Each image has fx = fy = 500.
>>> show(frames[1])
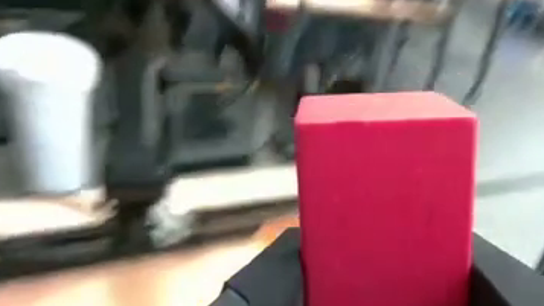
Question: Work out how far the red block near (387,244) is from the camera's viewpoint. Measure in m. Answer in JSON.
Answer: {"answer_m": 0.082}

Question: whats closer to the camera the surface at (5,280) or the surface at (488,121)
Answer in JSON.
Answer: {"answer": "surface at (5,280)"}

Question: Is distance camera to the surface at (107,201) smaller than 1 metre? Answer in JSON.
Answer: {"answer": true}

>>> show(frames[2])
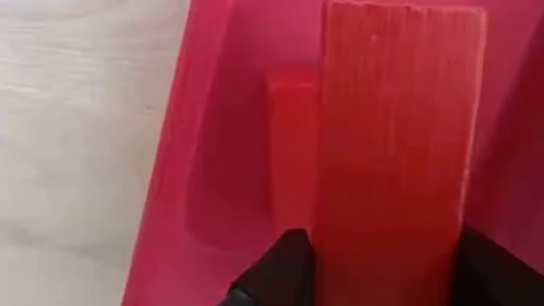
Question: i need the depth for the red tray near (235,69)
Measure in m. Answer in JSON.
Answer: {"answer_m": 0.171}

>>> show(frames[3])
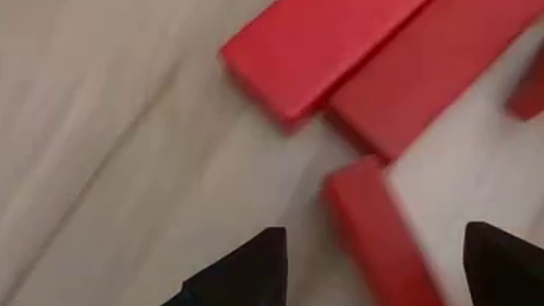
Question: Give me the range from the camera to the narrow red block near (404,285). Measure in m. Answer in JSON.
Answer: {"answer_m": 0.110}

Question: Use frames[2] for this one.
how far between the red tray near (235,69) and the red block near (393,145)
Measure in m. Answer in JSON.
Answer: {"answer_m": 0.097}

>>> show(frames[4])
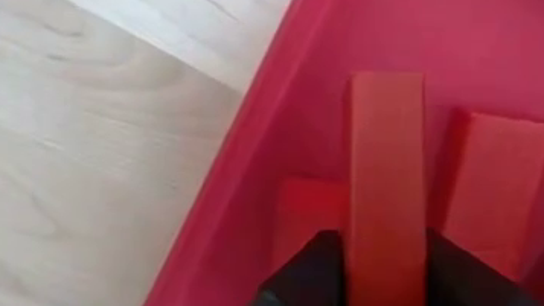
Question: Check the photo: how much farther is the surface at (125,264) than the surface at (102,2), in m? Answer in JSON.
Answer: {"answer_m": 0.024}

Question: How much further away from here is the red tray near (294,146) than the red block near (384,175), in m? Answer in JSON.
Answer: {"answer_m": 0.082}

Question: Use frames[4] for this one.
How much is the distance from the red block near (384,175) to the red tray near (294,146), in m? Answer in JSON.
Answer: {"answer_m": 0.083}

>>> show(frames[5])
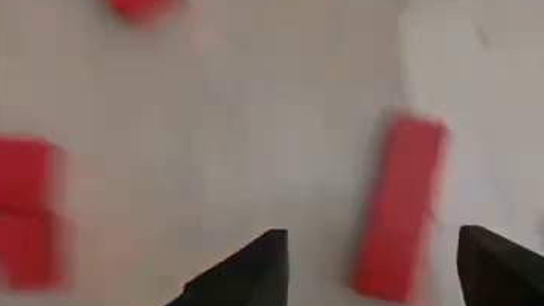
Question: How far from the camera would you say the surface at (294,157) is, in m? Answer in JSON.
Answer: {"answer_m": 0.211}

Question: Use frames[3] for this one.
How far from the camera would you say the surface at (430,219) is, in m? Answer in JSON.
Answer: {"answer_m": 0.135}

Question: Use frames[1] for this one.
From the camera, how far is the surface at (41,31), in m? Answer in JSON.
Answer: {"answer_m": 2.465}

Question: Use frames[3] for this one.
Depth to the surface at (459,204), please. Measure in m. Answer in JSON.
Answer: {"answer_m": 0.135}

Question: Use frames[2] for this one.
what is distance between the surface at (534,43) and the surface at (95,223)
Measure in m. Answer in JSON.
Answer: {"answer_m": 0.175}

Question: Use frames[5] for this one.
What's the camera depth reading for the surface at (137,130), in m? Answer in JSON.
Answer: {"answer_m": 0.219}

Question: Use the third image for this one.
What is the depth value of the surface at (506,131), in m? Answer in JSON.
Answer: {"answer_m": 0.140}

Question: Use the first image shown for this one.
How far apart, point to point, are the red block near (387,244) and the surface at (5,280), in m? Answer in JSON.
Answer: {"answer_m": 0.665}

